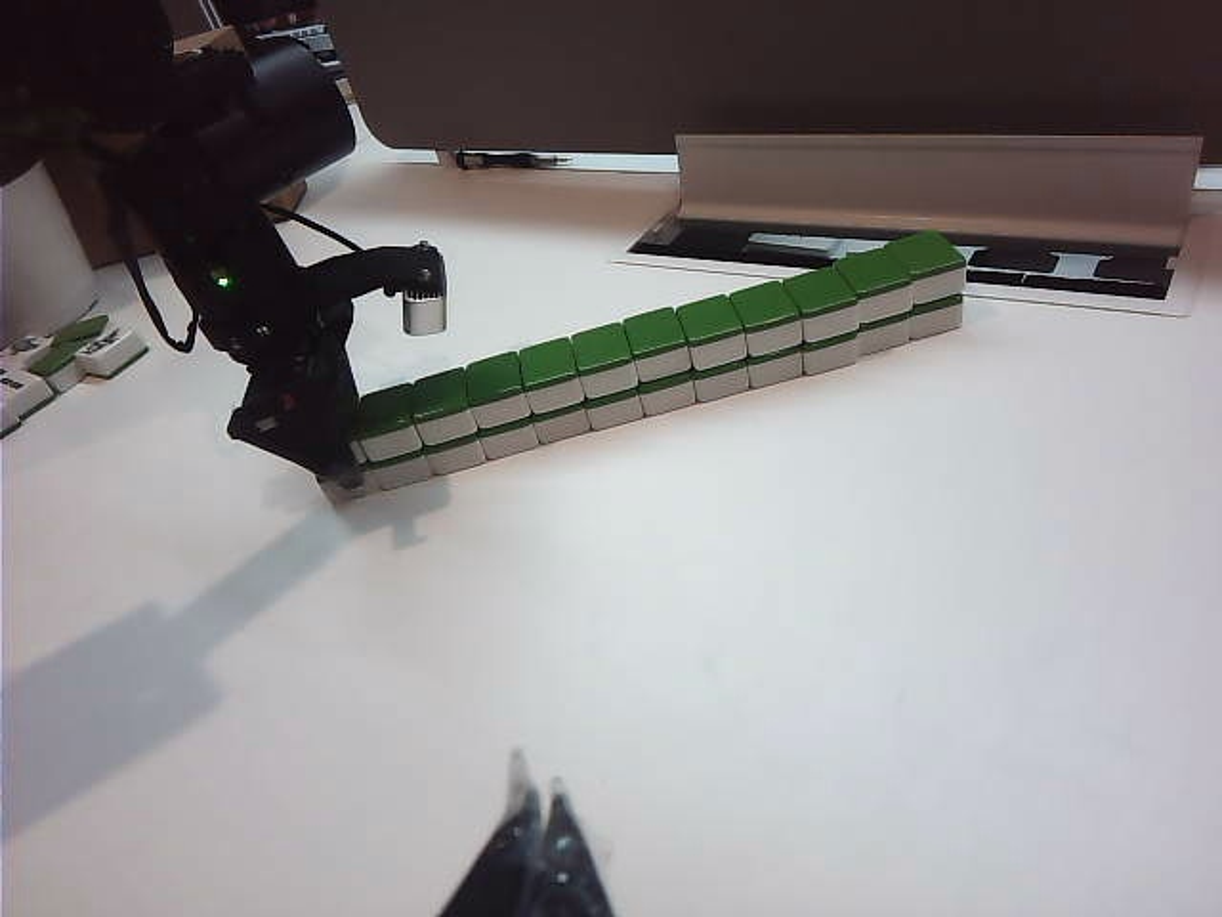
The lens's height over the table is 310 mm.
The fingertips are 224 mm off the table.
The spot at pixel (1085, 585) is 0 mm above the table.
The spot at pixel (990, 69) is 91 mm above the table.
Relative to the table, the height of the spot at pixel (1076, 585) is 0 mm.
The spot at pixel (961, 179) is 29 mm above the table.
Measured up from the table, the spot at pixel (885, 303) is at 32 mm.
